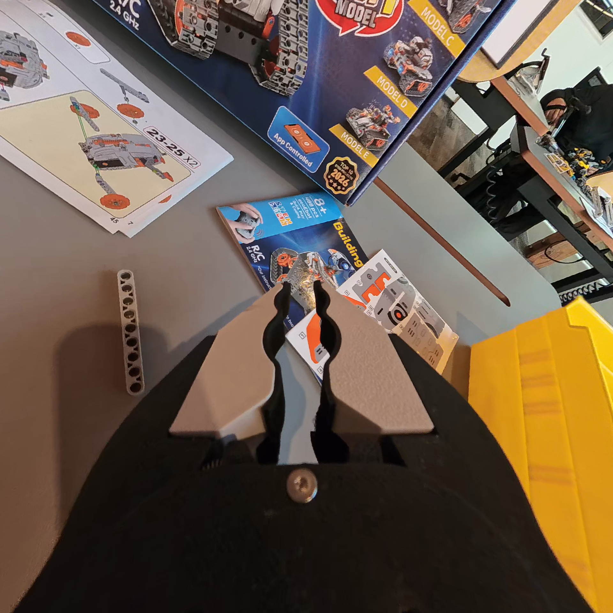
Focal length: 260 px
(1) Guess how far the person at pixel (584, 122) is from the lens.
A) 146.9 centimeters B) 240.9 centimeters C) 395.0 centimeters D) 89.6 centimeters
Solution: A
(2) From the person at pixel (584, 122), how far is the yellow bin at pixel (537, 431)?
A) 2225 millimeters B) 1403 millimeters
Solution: A
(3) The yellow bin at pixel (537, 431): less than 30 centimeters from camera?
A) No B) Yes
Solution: B
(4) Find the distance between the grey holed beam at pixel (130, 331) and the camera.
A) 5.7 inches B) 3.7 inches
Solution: A
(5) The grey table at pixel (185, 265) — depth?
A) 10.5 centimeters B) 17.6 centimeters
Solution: B
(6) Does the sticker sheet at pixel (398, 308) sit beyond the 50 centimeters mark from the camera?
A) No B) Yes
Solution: A
